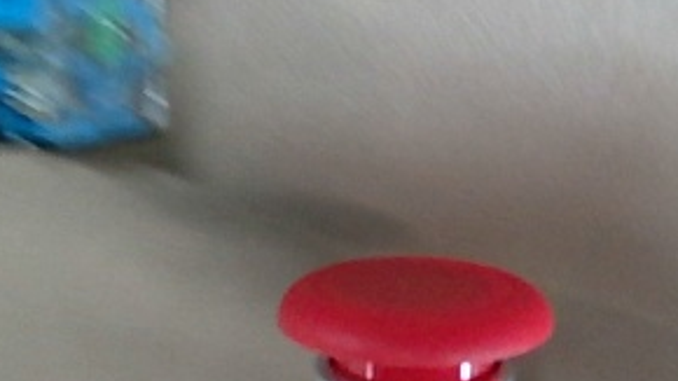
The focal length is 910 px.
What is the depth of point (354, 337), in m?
0.12
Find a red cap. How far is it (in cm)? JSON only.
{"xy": [414, 328], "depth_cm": 11.8}
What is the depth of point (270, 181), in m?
0.16
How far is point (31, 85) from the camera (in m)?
0.12
